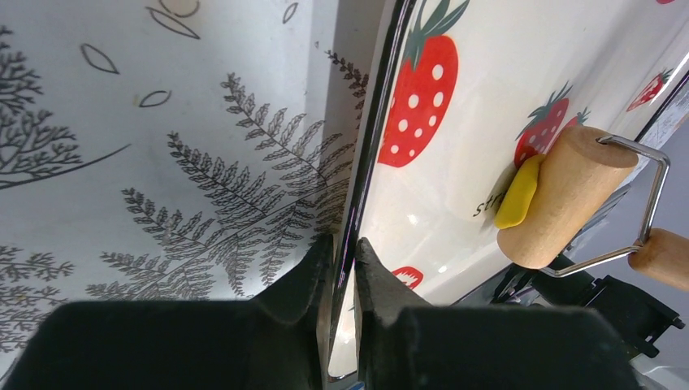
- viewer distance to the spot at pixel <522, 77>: 16 centimeters
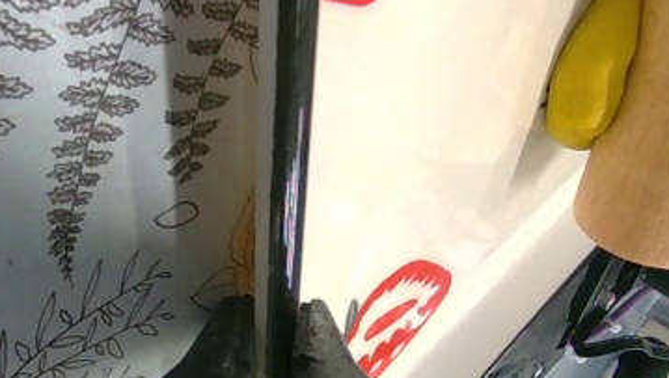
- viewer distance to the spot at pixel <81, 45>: 9 centimeters
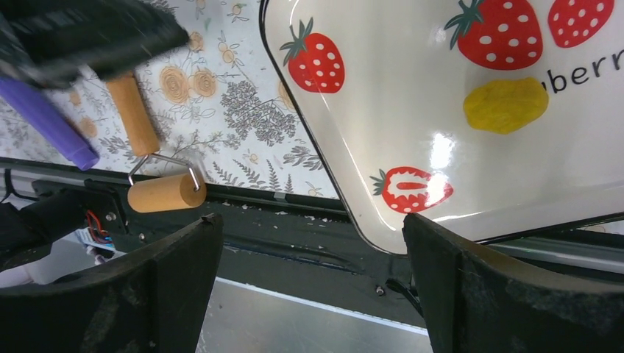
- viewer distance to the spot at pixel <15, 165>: 53 centimeters
